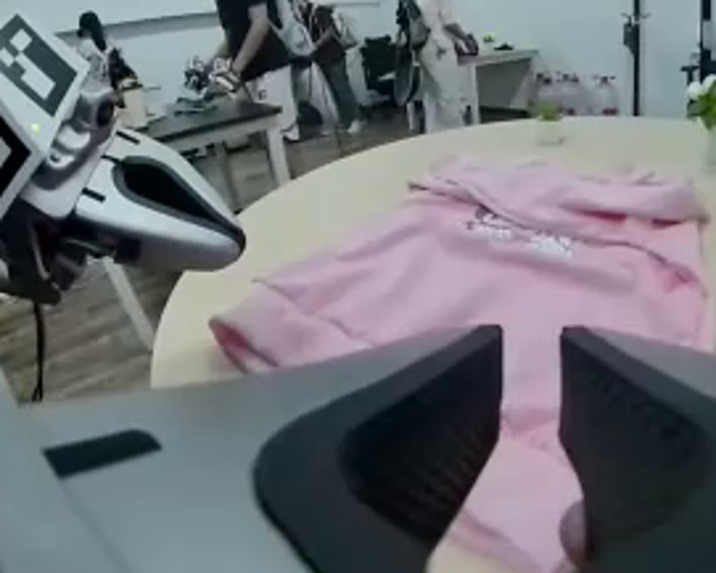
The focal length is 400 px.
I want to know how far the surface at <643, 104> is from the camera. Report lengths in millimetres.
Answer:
Approx. 2406 millimeters
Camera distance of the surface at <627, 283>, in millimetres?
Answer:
Approx. 275 millimeters
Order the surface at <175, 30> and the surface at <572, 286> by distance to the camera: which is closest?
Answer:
The surface at <572, 286>
